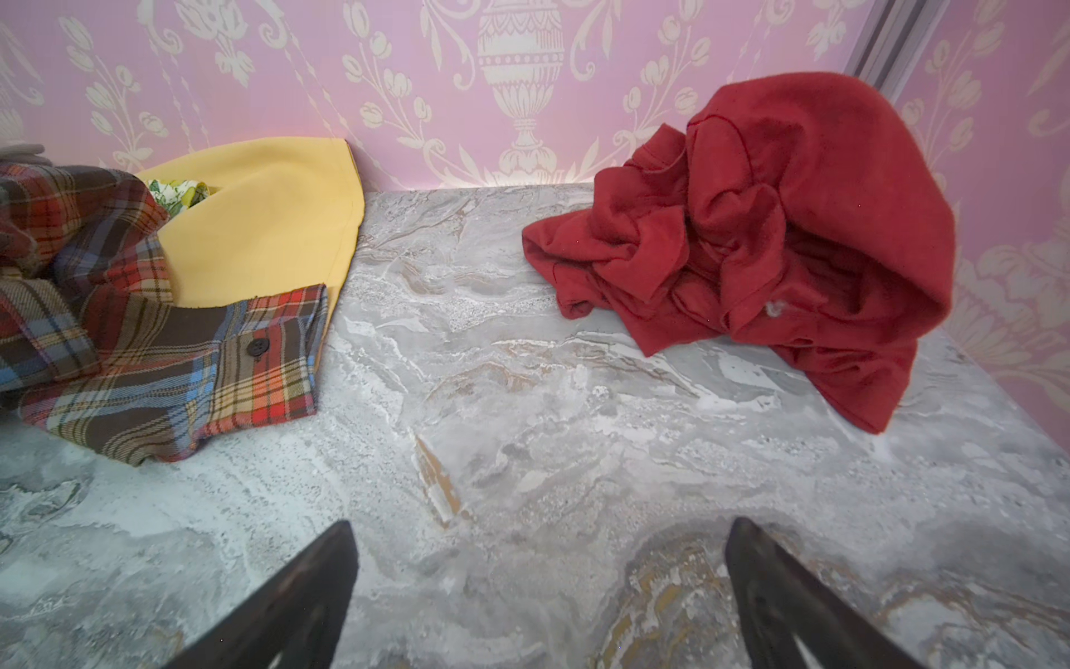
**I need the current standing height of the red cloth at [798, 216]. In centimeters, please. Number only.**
12.6

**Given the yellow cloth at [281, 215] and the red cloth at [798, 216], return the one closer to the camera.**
red cloth

